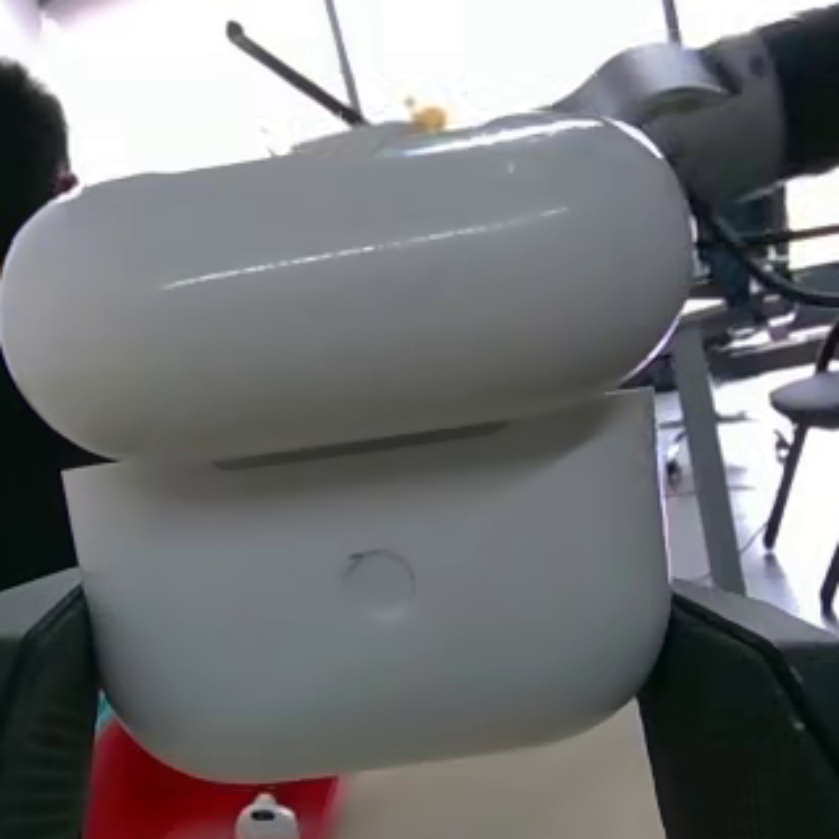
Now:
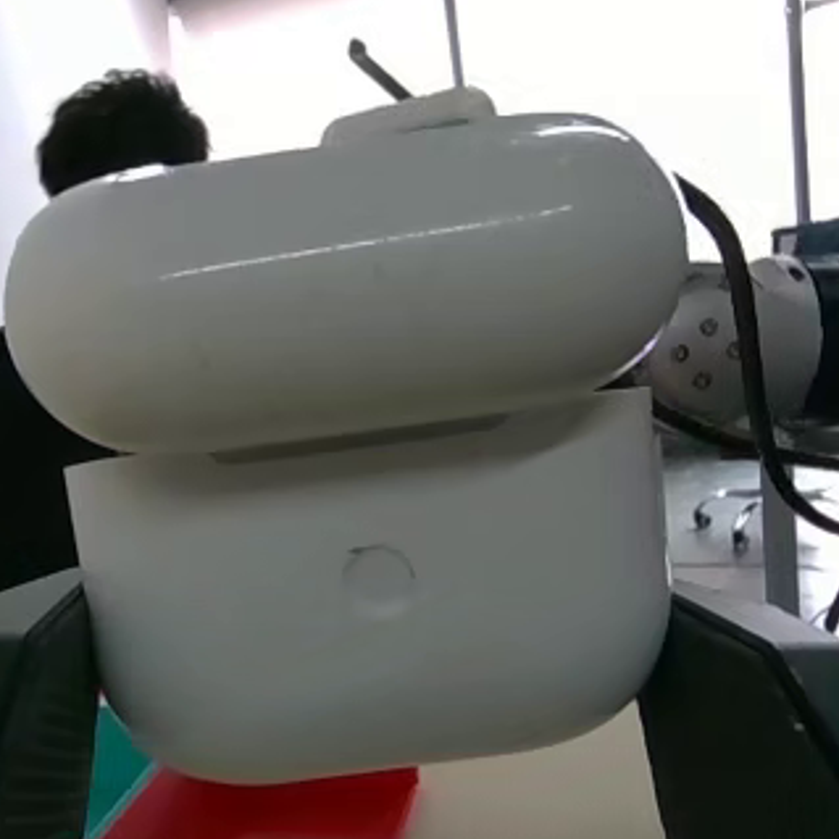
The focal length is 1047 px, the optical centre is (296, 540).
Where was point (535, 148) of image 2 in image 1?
moved
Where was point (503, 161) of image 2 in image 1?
moved
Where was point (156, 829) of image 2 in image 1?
hidden
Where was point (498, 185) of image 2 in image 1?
moved
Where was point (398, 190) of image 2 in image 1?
moved
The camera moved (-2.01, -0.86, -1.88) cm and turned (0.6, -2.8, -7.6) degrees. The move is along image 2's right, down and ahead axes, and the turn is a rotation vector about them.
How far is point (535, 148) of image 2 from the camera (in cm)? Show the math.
Same point in image 1: it moved, so can't triangulate
Depth ≈ 7.6 cm
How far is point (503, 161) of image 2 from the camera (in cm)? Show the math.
Same point in image 1: it moved, so can't triangulate
Depth ≈ 7.6 cm
